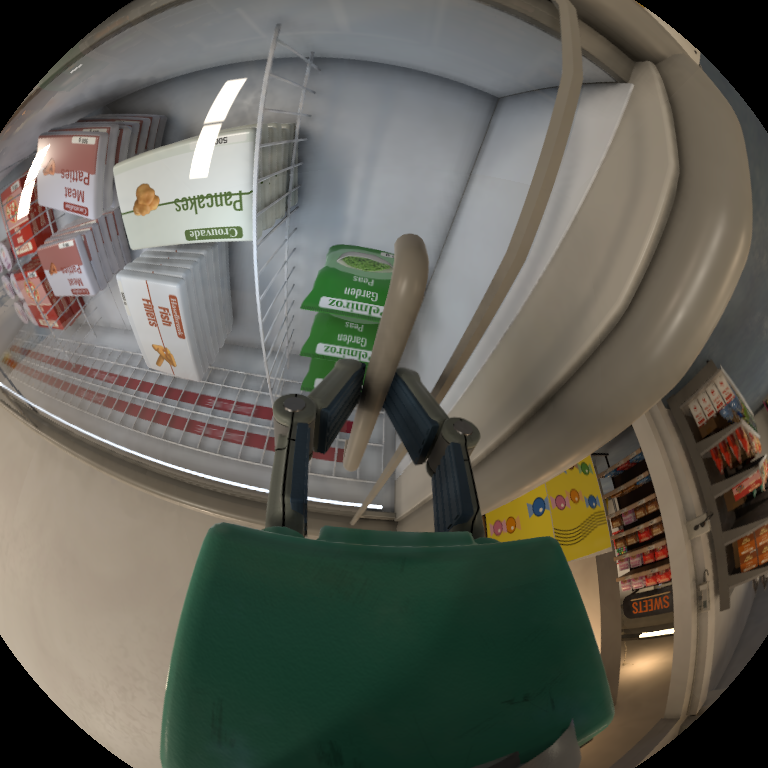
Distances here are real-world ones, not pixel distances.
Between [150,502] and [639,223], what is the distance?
38.01 inches

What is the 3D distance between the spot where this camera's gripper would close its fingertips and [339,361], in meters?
0.02

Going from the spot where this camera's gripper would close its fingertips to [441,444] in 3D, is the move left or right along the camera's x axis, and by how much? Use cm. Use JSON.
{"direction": "right", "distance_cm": 2.5}

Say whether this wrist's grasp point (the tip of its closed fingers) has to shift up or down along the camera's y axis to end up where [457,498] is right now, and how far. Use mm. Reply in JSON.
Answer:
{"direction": "down", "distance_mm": 28}

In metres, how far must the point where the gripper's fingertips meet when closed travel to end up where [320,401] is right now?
0.04

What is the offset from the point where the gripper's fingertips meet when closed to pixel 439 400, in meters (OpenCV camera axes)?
(0.039, 0.005, 0.042)

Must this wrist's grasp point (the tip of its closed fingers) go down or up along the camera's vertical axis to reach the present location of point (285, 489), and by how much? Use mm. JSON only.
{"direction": "down", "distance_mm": 21}

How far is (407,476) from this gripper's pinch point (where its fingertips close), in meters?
0.41

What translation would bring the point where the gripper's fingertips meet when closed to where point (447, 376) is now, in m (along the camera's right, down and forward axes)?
(0.040, -0.009, 0.025)

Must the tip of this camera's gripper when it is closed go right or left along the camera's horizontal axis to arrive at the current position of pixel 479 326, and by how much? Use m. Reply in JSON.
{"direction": "right", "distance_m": 0.049}

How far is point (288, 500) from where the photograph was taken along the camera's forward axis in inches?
2.39

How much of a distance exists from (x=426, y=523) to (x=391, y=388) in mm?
345

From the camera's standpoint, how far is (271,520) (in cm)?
5.9

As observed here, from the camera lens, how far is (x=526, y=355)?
214mm

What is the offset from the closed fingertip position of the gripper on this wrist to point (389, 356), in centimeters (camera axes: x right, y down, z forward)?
(0.6, -1.5, -2.3)

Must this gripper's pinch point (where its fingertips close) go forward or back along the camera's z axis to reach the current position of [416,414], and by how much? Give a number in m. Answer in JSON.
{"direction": "back", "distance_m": 0.021}

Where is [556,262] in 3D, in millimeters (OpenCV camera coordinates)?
(140, -98, 179)

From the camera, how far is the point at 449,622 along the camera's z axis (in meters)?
0.03

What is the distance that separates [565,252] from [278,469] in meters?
0.23

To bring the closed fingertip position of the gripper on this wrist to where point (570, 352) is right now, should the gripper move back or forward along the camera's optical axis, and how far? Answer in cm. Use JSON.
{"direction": "forward", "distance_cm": 3.5}
